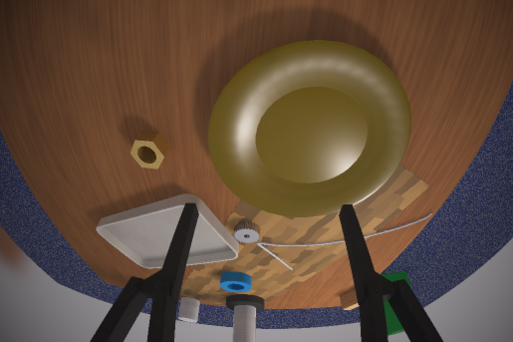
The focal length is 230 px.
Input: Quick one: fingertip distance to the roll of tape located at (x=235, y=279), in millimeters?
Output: 287 mm
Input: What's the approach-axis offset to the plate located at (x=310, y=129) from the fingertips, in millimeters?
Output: 82 mm
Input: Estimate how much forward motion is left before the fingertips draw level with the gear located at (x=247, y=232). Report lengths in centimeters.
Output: 7.5 cm
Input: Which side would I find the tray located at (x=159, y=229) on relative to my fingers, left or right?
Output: left
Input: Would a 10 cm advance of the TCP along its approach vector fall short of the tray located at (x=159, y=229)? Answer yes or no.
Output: no
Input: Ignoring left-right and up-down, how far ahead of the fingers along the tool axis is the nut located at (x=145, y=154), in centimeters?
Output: 7.8 cm
